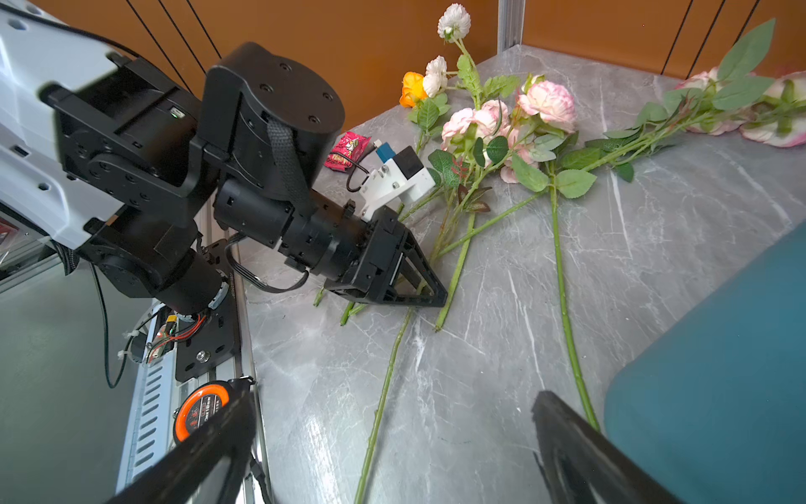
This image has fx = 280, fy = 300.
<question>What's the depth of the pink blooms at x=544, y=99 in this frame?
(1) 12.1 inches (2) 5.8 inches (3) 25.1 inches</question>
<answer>(1) 12.1 inches</answer>
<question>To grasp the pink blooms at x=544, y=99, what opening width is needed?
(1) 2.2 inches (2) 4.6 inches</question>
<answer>(1) 2.2 inches</answer>
